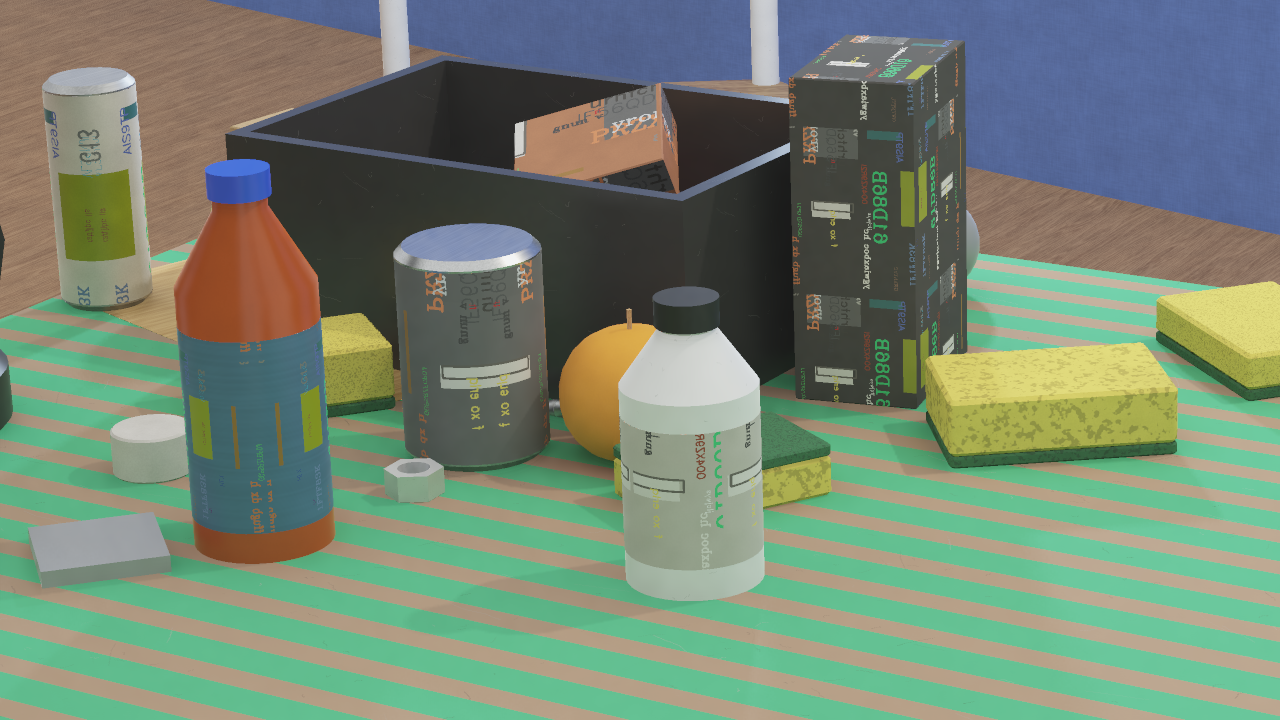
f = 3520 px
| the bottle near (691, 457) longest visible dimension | 0.14 m. |
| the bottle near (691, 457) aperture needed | 0.06 m. |
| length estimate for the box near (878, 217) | 0.20 m. |
